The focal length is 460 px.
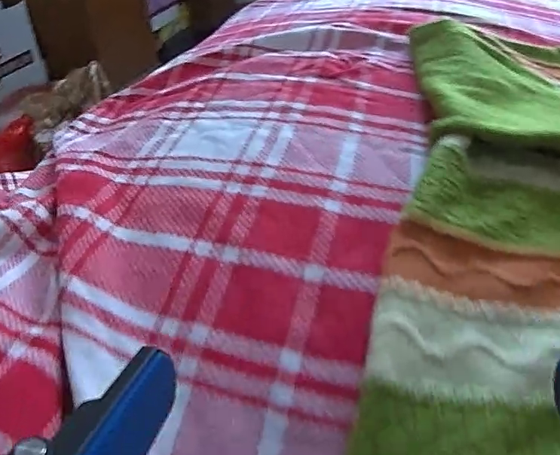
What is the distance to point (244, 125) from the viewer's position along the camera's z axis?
0.269 m

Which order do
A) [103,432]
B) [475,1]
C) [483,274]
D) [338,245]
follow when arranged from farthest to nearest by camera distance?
1. [475,1]
2. [338,245]
3. [483,274]
4. [103,432]

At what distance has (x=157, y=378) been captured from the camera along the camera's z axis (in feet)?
0.348

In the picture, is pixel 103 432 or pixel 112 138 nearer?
pixel 103 432

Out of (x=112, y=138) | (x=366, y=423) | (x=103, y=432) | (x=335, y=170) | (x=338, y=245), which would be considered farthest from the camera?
(x=112, y=138)

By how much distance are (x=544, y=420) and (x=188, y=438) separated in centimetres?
12.0

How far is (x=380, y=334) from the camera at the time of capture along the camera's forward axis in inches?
6.04

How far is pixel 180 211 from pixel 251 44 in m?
0.202

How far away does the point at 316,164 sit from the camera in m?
0.235

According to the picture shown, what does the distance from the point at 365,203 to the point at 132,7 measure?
5.153ft

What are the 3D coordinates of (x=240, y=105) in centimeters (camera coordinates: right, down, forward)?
(-2.7, -7.8, 28.9)

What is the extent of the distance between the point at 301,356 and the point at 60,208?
146 mm

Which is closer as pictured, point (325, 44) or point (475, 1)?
point (325, 44)

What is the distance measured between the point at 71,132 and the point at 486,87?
0.939 ft

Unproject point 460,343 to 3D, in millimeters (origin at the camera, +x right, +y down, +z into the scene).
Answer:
(62, 41, 149)

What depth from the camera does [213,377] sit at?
158 millimetres

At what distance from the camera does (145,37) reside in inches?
61.88

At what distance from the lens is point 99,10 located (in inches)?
52.01

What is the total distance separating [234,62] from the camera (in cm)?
35.7

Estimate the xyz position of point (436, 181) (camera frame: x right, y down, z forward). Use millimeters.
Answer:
(70, -21, 199)

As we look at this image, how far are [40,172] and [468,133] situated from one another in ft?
0.866

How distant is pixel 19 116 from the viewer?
4.290 feet

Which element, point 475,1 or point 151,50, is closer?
point 475,1
